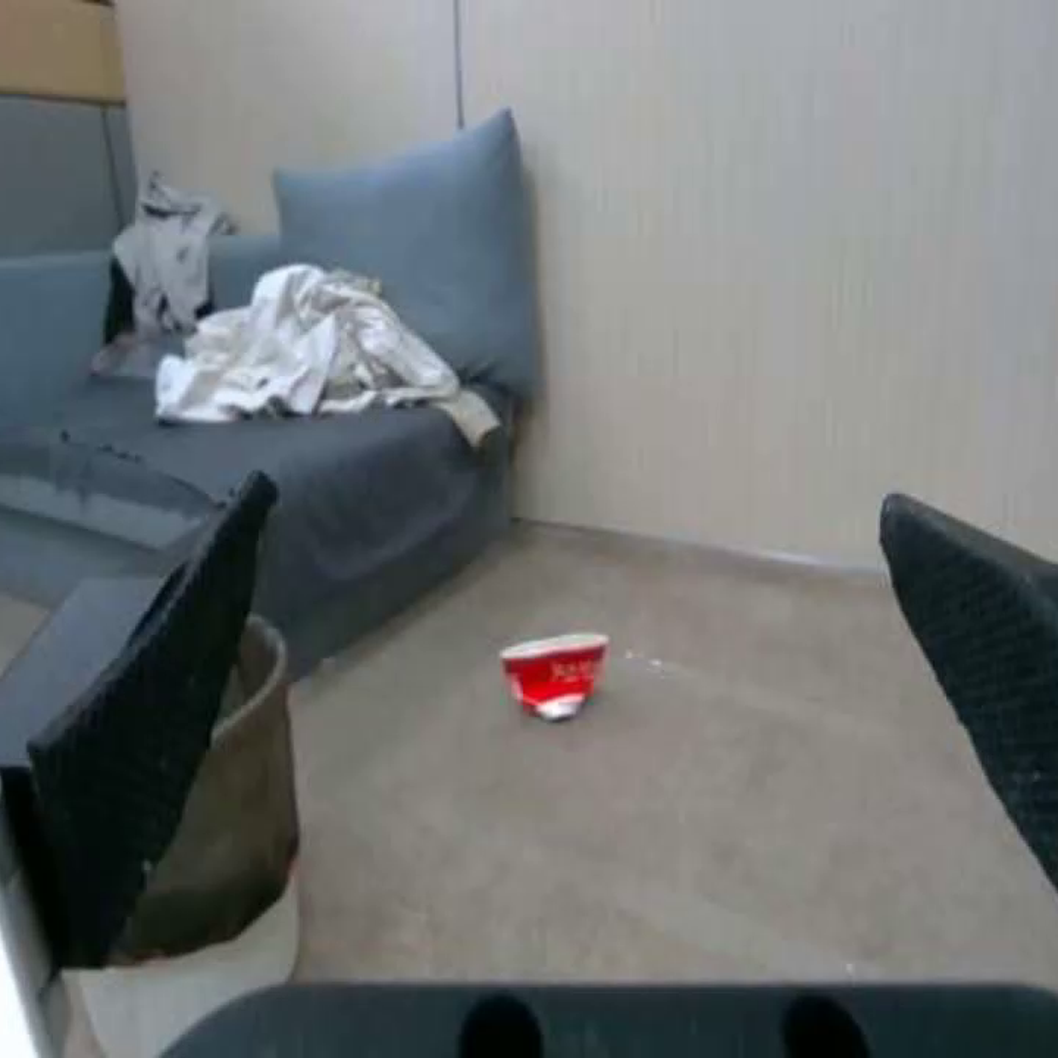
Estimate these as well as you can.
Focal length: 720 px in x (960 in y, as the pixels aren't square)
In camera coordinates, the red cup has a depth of 1.04 metres.
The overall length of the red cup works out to 0.13 metres.
